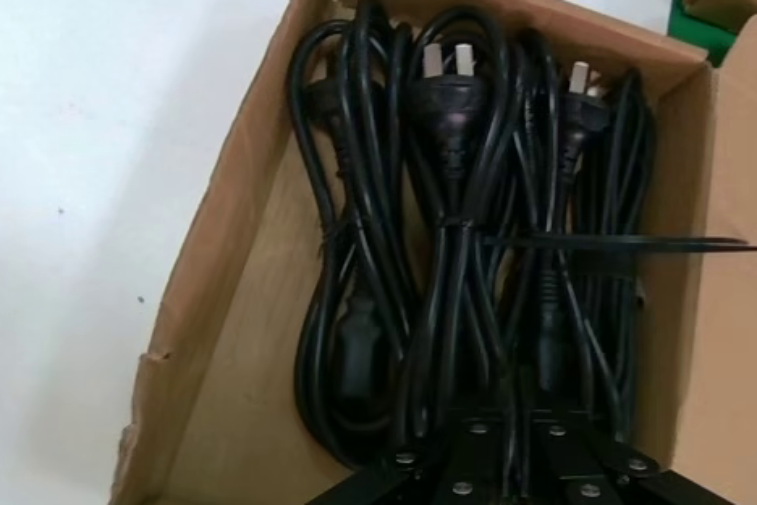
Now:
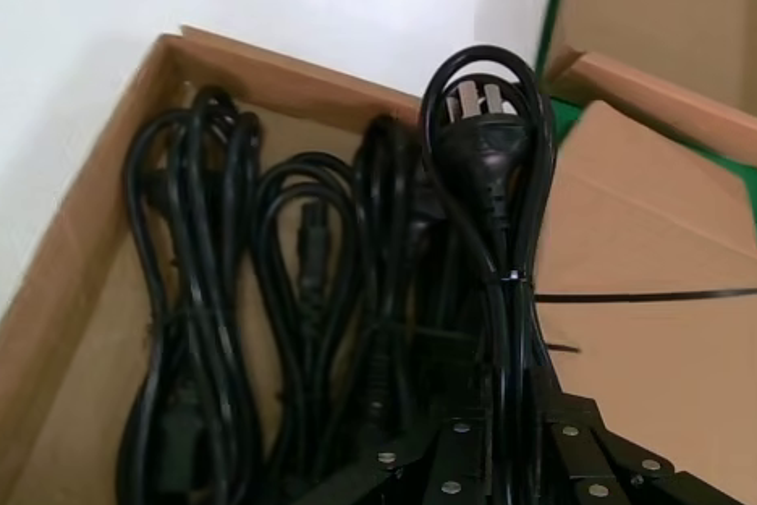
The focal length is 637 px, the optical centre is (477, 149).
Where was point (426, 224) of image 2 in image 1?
[583, 135]
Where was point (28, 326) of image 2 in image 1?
[214, 229]
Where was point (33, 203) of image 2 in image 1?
[194, 119]
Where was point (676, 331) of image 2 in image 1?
out of view
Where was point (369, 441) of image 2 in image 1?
[548, 353]
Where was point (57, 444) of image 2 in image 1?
[234, 351]
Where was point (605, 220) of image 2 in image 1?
out of view
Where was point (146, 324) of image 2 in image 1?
[312, 235]
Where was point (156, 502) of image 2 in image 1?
[336, 407]
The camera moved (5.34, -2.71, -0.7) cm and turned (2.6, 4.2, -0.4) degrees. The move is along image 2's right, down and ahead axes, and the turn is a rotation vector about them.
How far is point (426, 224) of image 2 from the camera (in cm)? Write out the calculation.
Same point in image 1: (583, 135)
Lens distortion: small
With the camera's turn undone = (583, 135) rotated by (-2.6, -4.2, 0.4) degrees = (535, 164)
Parallax in x = 535 − 426 = 109 px
Pixels from centre = 535 − 477 = 58 px
Depth = (focal length × move right − pixels from centre × move ahead) / parallax = (637 × 5.34 − 58 × (-0.7)) / 109 = (3401.58 − (-40.6)) / 109 = 3442.18 / 109 = 31.6 cm
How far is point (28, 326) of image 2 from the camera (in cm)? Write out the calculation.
Same point in image 1: (214, 229)
Lens distortion: small
With the camera's turn undone = (214, 229) rotated by (-2.6, -4.2, 0.4) degrees = (155, 260)
Parallax in x = 155 − 28 = 127 px
Pixels from centre = 155 − 477 = -322 px
Depth = (focal length × move right − pixels from centre × move ahead) / parallax = (637 × 5.34 − (-322) × (-0.7)) / 127 = (3401.58 − 225.4) / 127 = 3176.18 / 127 = 25.0 cm
